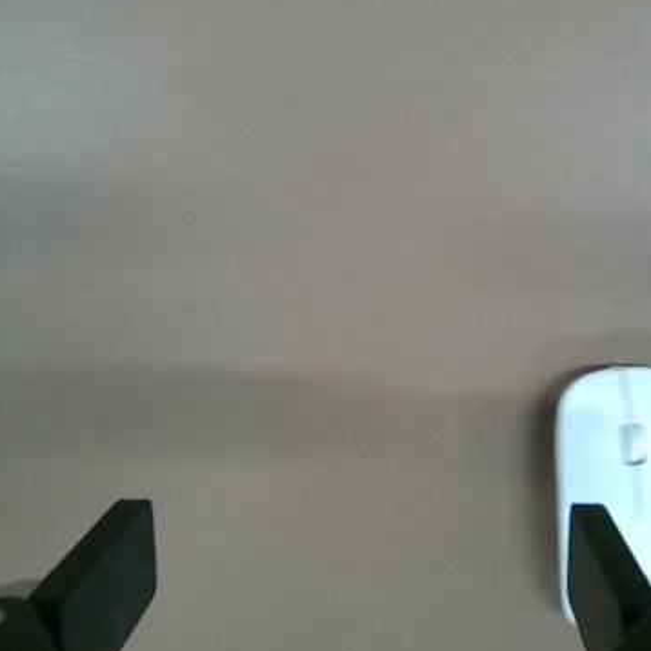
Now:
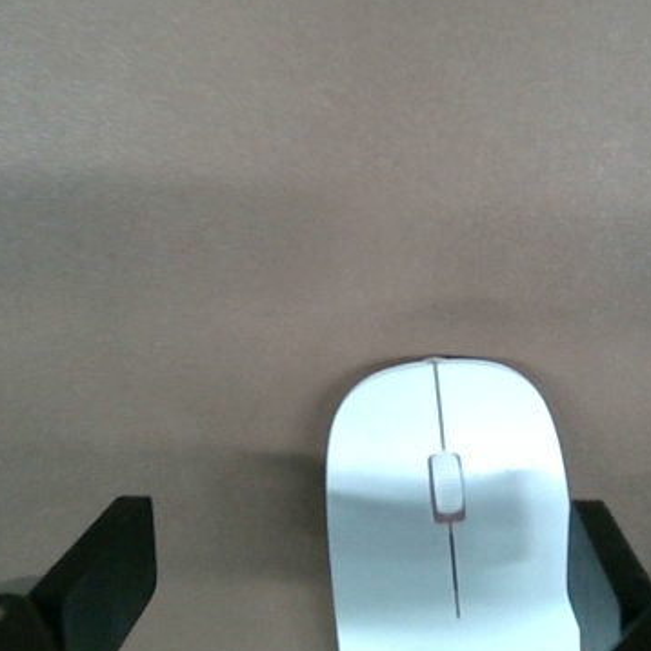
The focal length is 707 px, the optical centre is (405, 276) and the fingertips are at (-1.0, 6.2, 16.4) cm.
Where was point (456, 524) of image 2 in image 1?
[636, 467]
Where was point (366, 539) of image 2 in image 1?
[582, 476]
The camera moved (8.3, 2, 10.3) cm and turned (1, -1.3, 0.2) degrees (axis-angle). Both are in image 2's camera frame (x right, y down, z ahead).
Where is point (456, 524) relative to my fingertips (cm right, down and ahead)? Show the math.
Same point in image 1: (636, 467)
Lens distortion: small
Corrected for the turn = (636, 467) rotated by (-1, 1.3, -0.2) degrees = (656, 481)
Parallax in x = 656 - 456 = 200 px
Pixels from centre = 656 - 405 = 251 px
Depth = (focal length · move right - pixels from centre · move ahead) / parallax = (707 · 8.3 - 251 · 10.3) / 200 = (5868.1 - 2585.3) / 200 = 3282.8 / 200 = 16.4 cm
Right of the camera = (x - centre x) · depth / focal length = (456 - 405) · 16.4 / 707 = 1.2 cm
Down from the camera = (y - centre y) · depth / focal length = (524 - 276) · 16.4 / 707 = 5.8 cm
From the fingertips = (right, down, depth) - fingertips = (1.2, 5.8, 16.4) - (-1.0, 6.2, 16.4) = (2.2, -0.4, 0.0) cm
Is that point where the fingertips would close? maybe
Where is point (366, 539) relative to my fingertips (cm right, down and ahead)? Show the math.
Same point in image 1: (582, 476)
Lens distortion: small
Corrected for the turn = (582, 476) rotated by (-1, 1.3, -0.2) degrees = (601, 490)
Parallax in x = 601 - 366 = 235 px
Pixels from centre = 601 - 405 = 196 px
Depth = (focal length · move right - pixels from centre · move ahead) / parallax = (707 · 8.3 - 196 · 10.3) / 235 = (5868.1 - 2018.8) / 235 = 3849.3 / 235 = 16.4 cm
Right of the camera = (x - centre x) · depth / focal length = (366 - 405) · 16.4 / 707 = -0.9 cm
Down from the camera = (y - centre y) · depth / focal length = (539 - 276) · 16.4 / 707 = 6.1 cm
From the fingertips = (right, down, depth) - fingertips = (-0.9, 6.1, 16.4) - (-1.0, 6.2, 16.4) = (0.1, -0.1, 0.0) cm
Is that point where the fingertips would close? yes
